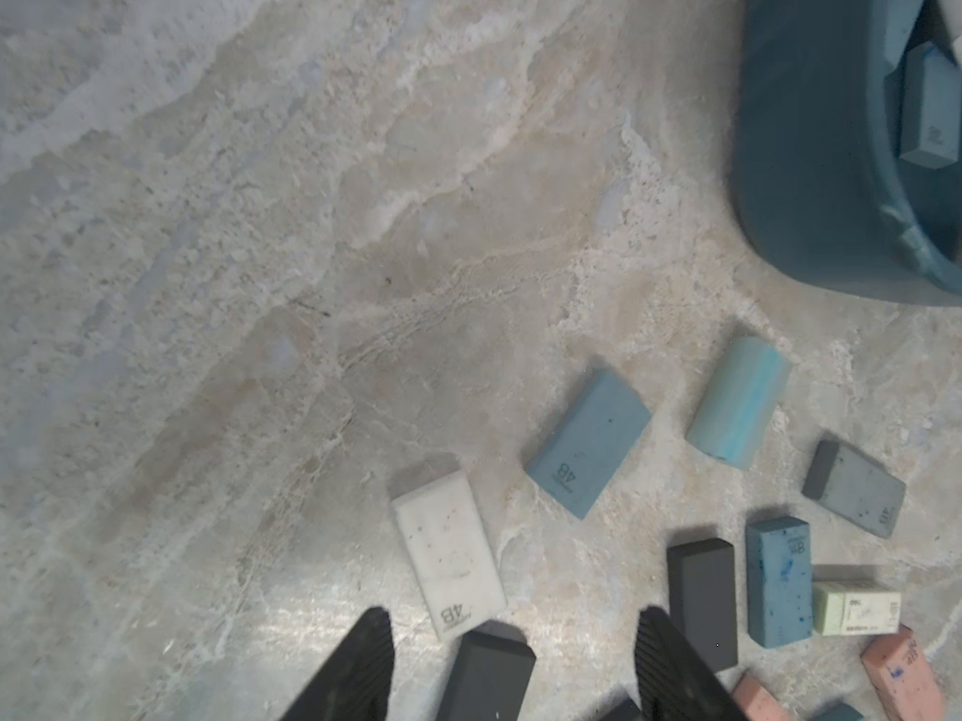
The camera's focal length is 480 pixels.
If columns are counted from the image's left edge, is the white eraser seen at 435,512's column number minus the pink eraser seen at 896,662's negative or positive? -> Negative.
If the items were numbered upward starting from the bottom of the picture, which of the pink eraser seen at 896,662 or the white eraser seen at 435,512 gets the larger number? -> The white eraser.
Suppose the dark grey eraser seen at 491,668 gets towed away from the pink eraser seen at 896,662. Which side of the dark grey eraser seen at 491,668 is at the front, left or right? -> Left.
